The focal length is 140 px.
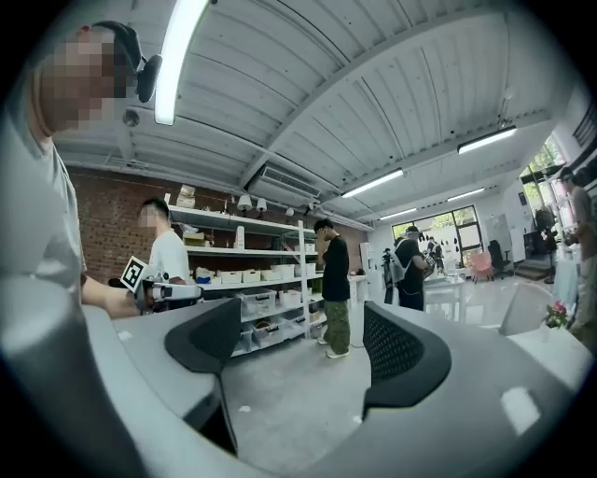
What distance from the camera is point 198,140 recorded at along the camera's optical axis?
150.1cm

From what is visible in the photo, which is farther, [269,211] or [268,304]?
[269,211]

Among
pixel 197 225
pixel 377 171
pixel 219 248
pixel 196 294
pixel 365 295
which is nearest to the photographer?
pixel 196 294

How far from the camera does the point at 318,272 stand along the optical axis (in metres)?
2.789

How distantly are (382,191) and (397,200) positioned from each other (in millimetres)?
806

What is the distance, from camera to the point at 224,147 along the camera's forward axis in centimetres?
174.5

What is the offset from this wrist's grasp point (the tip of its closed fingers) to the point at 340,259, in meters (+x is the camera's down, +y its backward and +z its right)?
(0.218, -1.378, 0.456)

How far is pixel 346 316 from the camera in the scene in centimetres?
141.6

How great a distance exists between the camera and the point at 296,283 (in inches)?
114.05

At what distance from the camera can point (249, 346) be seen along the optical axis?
1.374 meters

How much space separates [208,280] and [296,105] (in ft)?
7.493

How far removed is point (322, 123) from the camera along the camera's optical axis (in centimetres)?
151.2

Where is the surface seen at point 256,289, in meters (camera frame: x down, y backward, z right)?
(0.789, -1.869, -0.603)

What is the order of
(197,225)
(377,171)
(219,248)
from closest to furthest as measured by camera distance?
(219,248)
(197,225)
(377,171)

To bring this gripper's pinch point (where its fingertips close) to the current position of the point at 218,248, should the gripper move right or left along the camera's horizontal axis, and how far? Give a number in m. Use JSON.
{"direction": "left", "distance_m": 0.952}

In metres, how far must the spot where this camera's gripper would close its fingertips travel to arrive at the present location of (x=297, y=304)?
2.110

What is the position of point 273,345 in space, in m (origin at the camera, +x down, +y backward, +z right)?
(1.641, -1.732, -0.365)

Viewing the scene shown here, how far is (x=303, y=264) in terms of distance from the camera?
2.277 metres

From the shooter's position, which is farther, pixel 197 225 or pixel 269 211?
pixel 269 211

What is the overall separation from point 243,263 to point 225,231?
0.643 metres

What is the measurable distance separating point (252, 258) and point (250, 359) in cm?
157.3

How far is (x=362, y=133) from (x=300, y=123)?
945 mm

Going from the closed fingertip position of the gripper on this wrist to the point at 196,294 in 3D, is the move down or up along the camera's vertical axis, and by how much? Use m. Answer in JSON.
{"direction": "down", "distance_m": 0.064}

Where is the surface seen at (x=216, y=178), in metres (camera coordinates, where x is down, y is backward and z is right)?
(-1.085, -2.434, -1.604)

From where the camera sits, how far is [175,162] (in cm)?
178.2

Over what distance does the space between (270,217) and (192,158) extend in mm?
1815

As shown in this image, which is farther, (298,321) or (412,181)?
(412,181)
